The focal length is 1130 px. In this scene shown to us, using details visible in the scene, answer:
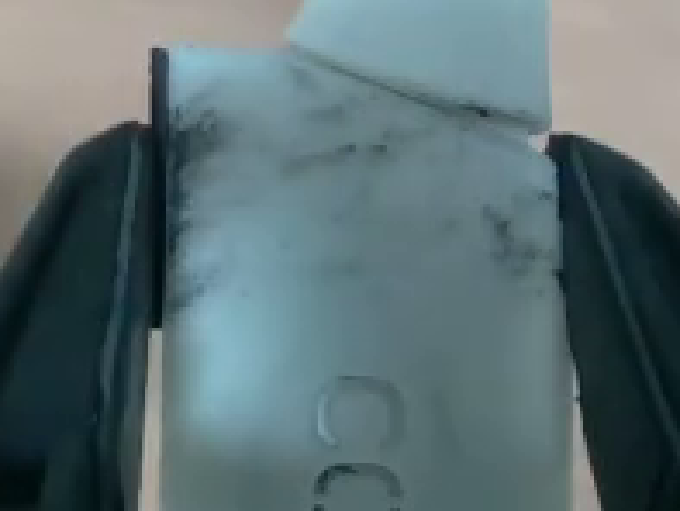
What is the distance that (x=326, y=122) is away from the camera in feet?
0.43

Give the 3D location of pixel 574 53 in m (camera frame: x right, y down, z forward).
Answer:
(0.116, -0.102, 0.567)

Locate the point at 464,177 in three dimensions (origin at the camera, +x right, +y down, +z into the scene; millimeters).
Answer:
(14, -9, 130)

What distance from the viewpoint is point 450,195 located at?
0.13 meters

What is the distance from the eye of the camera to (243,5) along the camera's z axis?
0.59 m

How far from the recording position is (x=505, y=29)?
13.5 cm

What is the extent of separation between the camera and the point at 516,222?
0.13 m

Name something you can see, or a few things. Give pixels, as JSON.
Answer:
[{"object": "knife", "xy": [419, 236]}]

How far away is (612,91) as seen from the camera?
1.817 ft

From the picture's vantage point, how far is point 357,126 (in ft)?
0.43

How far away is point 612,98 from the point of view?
1.808 feet
